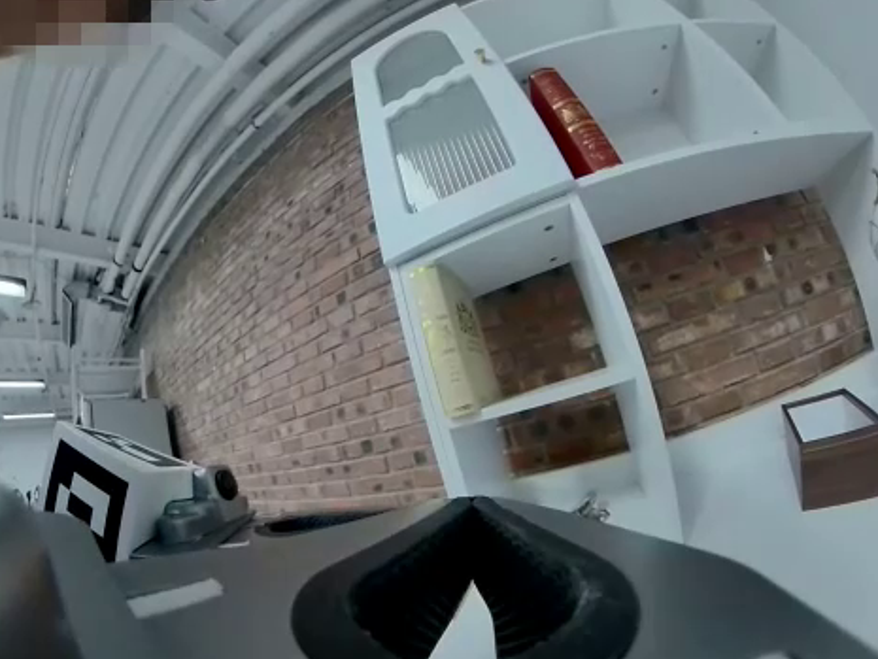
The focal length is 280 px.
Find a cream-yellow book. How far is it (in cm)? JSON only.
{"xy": [452, 340], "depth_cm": 38.8}
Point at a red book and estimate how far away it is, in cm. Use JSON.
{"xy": [573, 123], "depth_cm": 37.2}
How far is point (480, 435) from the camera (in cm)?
48.0
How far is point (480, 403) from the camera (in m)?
0.392
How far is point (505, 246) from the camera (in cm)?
43.3
